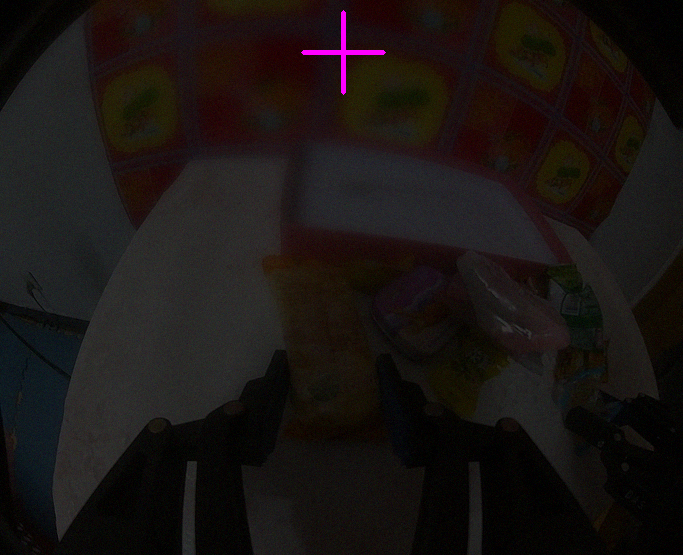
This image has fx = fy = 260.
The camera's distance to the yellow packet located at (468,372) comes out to 117 mm.
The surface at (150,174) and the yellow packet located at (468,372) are 391 mm apart.
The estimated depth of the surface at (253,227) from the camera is 188 mm.
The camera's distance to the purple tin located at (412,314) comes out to 135 mm.
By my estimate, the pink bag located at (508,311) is 95 mm from the camera.
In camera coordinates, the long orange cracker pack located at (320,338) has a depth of 115 mm.
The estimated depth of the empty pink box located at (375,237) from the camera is 150 mm.
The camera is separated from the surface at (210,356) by 124 mm.
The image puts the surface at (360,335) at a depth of 120 mm.
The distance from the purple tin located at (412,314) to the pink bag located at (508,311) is 53 mm.
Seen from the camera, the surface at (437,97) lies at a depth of 209 mm.
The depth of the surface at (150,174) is 258 mm.
